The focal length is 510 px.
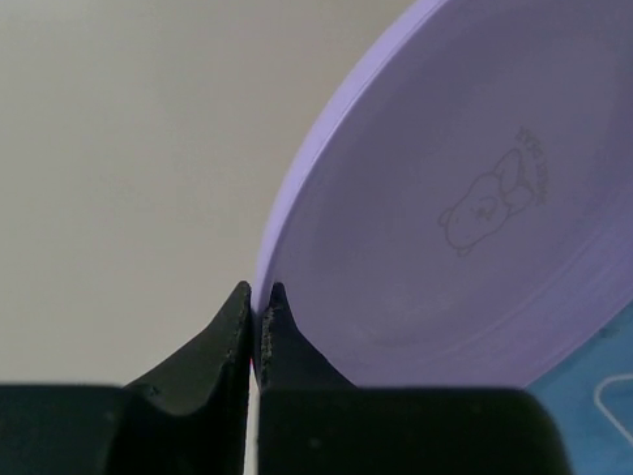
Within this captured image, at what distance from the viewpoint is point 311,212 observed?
0.13 metres

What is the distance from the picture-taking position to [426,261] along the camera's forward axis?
6.72 inches

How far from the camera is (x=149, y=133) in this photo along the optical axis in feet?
1.19

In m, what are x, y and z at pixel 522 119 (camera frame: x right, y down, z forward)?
(0.059, -0.034, 0.151)

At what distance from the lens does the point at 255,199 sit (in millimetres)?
401

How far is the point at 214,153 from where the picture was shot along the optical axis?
1.242 feet

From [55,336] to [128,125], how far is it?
0.19m

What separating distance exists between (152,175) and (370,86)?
29.7 cm

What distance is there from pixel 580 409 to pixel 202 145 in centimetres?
28.8

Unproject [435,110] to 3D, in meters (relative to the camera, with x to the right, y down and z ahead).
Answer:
(0.030, -0.032, 0.133)

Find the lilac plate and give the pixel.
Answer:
(490, 204)

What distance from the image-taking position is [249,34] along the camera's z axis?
1.148 feet

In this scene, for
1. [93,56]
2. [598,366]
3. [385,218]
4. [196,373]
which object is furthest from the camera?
[93,56]

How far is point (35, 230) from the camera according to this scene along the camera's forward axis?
371 mm

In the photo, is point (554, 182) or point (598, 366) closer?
point (554, 182)

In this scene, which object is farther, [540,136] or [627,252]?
[627,252]

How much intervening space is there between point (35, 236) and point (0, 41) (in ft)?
0.46

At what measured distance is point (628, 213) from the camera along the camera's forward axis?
0.20m
